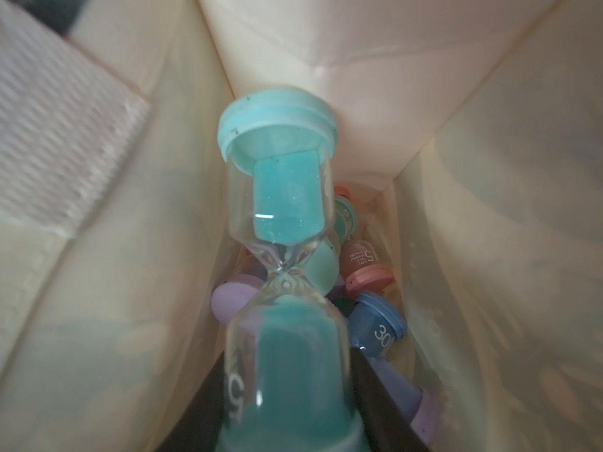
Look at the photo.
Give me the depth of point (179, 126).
~7.7 centimeters
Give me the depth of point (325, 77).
~7.5 centimeters
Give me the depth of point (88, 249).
~6.2 centimeters
